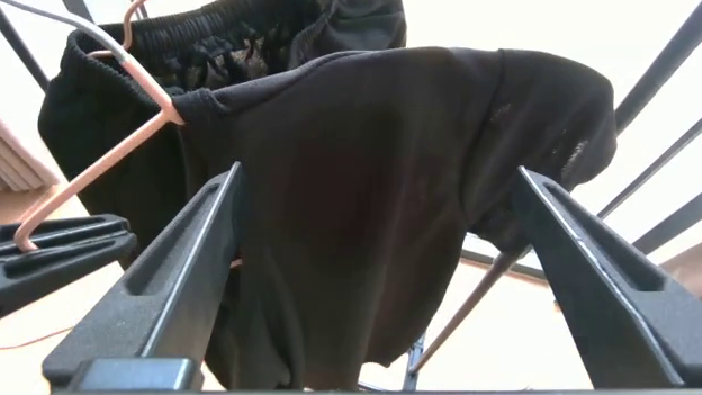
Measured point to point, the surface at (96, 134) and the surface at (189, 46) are 12 centimeters apart.
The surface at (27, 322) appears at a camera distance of 111 centimeters.
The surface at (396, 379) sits 108 centimeters from the camera.
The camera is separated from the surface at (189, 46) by 35 centimeters.
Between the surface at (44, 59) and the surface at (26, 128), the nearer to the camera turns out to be the surface at (44, 59).
